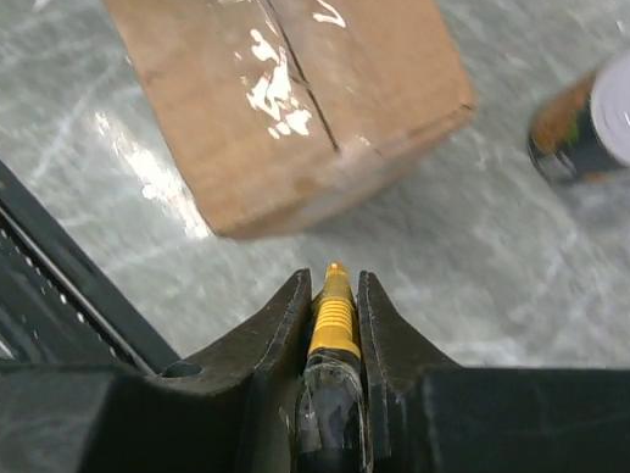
When the point at (268, 243) and the box at (280, 67) are compared by distance to the camera, the closer is the box at (280, 67).
From the camera's viewpoint, the closer of the point at (379, 196) and the point at (374, 172) is the point at (374, 172).
The point at (22, 354) sits 0.40 metres from the camera.
